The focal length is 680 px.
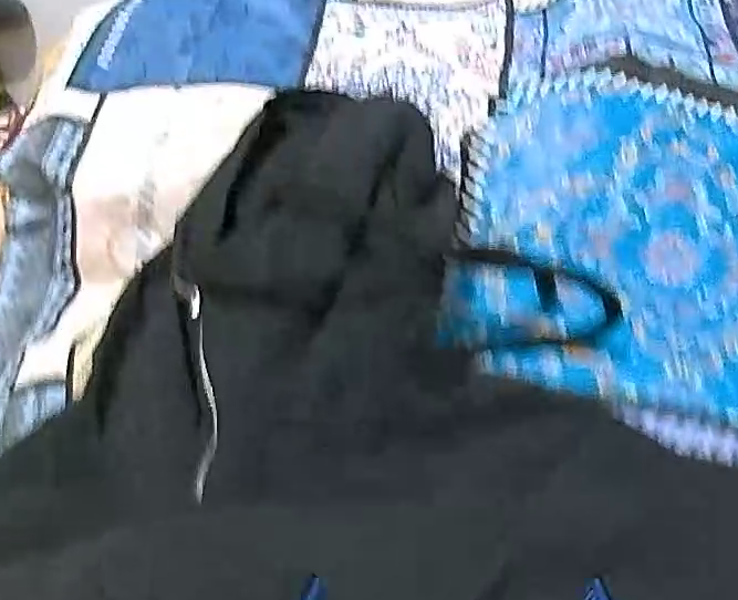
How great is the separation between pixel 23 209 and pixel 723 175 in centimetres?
52.9

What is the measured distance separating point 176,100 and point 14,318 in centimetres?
22.1

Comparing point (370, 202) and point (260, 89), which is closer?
point (370, 202)

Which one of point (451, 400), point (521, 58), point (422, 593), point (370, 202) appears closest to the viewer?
point (422, 593)

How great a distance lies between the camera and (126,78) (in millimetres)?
538

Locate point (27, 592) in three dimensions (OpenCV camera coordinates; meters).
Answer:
(-0.168, 0.129, 0.275)

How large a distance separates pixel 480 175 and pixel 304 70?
21.9 cm

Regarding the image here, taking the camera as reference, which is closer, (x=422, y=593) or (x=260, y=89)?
(x=422, y=593)

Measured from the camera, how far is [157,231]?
1.676 ft

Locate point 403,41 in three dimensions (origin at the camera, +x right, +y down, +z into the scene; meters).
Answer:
(0.024, -0.222, 0.556)

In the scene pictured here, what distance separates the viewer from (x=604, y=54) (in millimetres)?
435

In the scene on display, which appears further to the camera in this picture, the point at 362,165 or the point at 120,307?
the point at 120,307

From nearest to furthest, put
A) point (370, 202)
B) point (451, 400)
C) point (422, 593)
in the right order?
point (422, 593) → point (451, 400) → point (370, 202)

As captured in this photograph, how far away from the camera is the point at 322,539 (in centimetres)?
25.2

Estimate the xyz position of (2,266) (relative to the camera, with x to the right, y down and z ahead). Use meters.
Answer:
(-0.317, -0.041, 0.534)

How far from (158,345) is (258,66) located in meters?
0.283

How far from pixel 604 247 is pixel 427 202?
12.2 cm

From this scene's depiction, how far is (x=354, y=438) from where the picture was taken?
0.271 meters

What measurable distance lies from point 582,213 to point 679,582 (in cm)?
22.8

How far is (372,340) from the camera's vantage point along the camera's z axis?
0.284m

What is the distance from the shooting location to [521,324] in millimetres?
316

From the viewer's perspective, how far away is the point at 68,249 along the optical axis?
0.524m

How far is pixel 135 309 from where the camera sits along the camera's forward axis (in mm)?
393
